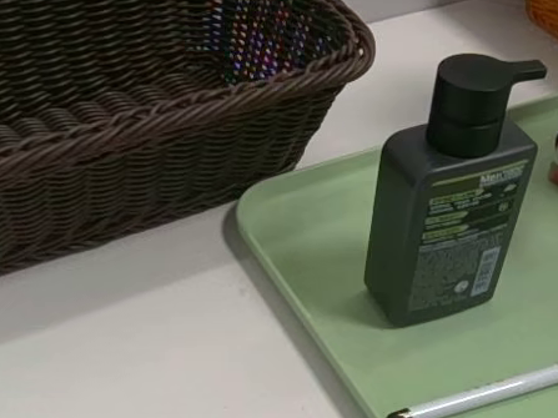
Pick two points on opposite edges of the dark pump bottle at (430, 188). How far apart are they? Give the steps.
True span: about 6.8 cm
Opposite edges: (377, 181), (522, 200)
Apparent span = sqrt((522 - 377)^2 + (200 - 181)^2) = 146 px
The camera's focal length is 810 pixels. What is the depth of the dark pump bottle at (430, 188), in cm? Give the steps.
Distance = focal length * true span / apparent span = 810 * 6.8 / 146 = 37.7 cm
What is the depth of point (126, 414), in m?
0.38
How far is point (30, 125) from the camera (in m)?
0.54
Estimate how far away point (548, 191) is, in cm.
48.8
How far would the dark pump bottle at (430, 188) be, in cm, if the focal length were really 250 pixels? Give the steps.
Distance = focal length * true span / apparent span = 250 * 6.8 / 146 = 11.6 cm
